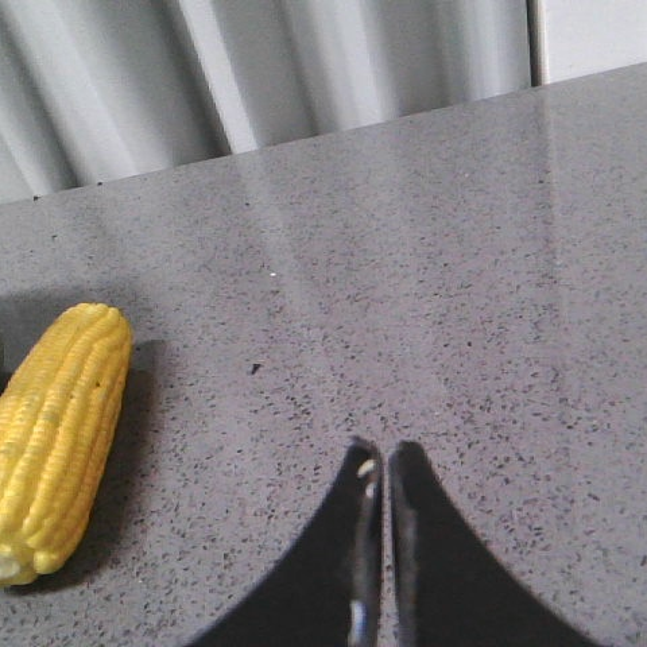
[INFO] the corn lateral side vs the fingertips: left
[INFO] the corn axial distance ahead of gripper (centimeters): 10
